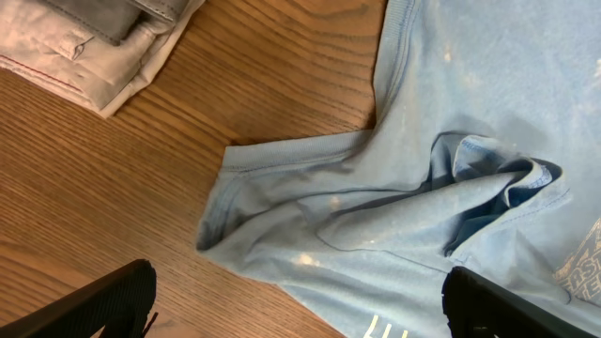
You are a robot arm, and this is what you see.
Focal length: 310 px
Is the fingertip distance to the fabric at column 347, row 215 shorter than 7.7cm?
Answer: No.
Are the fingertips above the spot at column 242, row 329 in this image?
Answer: Yes.
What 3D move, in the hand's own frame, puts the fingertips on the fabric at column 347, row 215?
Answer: Right: 3.5cm / down: 5.9cm / forward: 11.9cm.
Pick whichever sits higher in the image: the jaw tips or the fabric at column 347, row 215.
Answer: The fabric at column 347, row 215.
